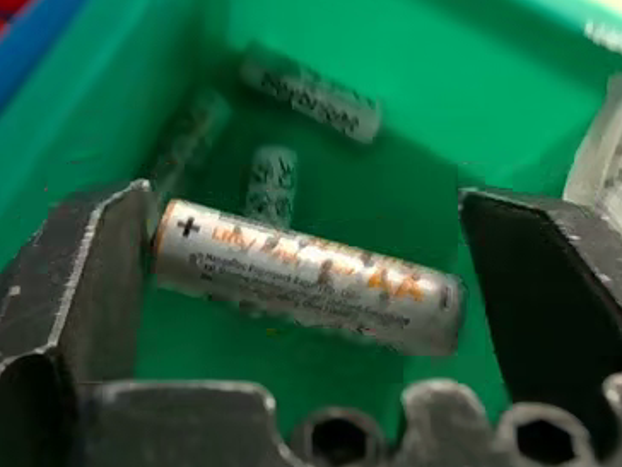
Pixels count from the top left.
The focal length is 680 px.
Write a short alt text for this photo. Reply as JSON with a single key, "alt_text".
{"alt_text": "Close-up of a dark gripper with its jaws on either side of a silvery battery in a green bin"}

How far back from the lens is point (315, 142) in inches?
8.2

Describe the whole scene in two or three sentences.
A dark, worn gripper is reaching into a green container, with a silvery AA battery lying between its two jaws. Farther back in the container are a few more small, pale cylinders with dark markings. A strip of blue shows in the upper left corner.

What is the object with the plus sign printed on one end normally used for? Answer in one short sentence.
It supplies power to small electronic devices.

Nearer to camera: the slim silvery battery at (308, 279), or point (123, 221)?
point (123, 221)

